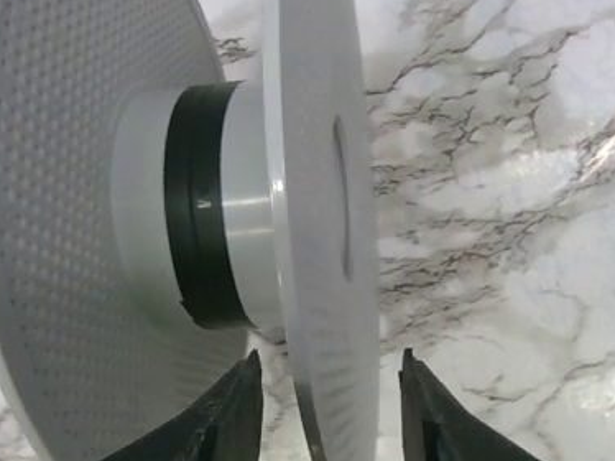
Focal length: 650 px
| fingertips to the white perforated disc at x=81, y=17 | 0.111 m |
